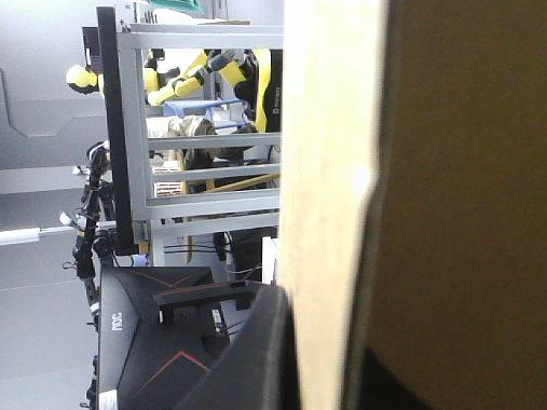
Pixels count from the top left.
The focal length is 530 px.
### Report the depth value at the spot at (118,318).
about 7.8 feet

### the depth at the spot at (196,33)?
about 4.7 feet

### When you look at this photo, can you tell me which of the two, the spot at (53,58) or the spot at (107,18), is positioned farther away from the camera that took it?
the spot at (53,58)

